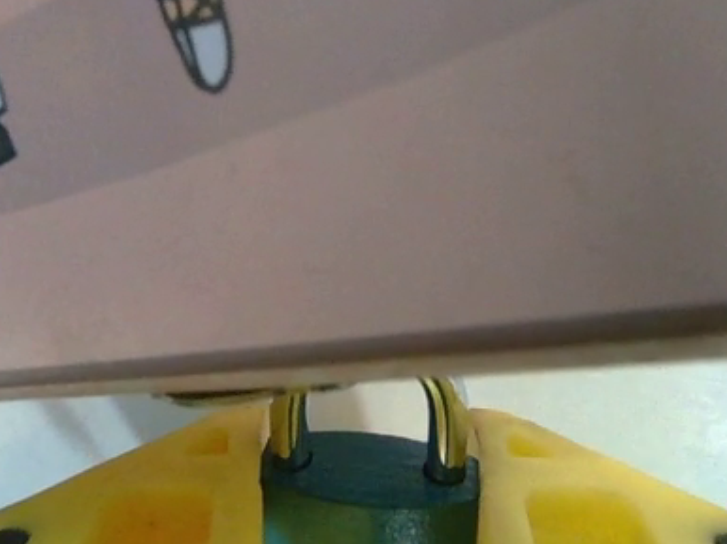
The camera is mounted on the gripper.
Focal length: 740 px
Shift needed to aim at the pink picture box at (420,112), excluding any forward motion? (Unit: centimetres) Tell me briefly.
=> About 0.2 centimetres right and 5.8 centimetres up.
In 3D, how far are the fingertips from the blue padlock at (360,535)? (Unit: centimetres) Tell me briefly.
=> 2.4 centimetres from the fingertips.
